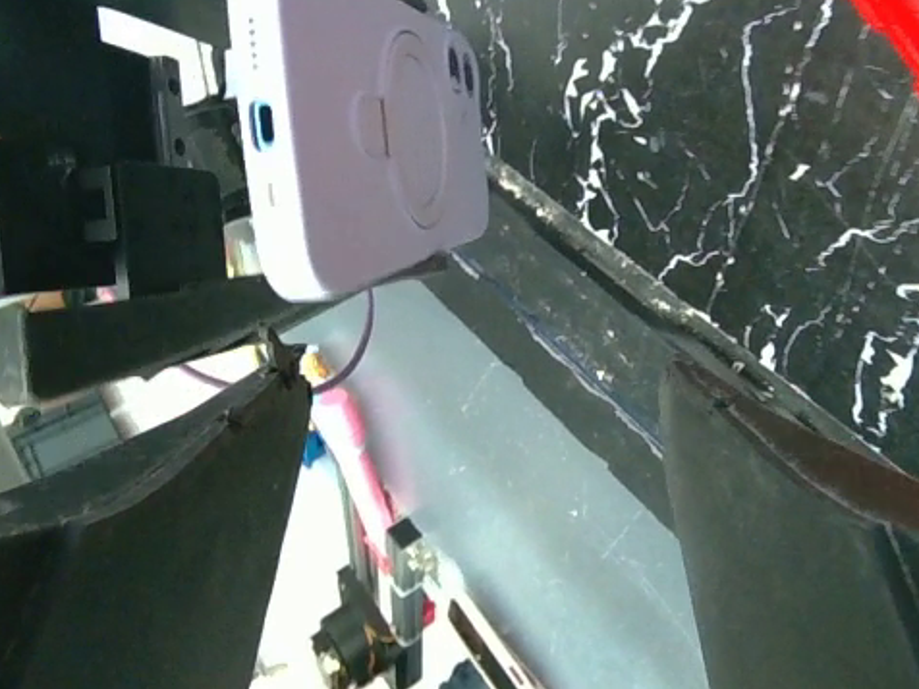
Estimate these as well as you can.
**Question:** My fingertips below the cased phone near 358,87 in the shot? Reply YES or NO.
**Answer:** YES

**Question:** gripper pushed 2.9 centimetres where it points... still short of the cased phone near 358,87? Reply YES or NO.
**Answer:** YES

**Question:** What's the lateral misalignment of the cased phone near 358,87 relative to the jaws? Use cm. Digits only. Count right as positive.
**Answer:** -2.9

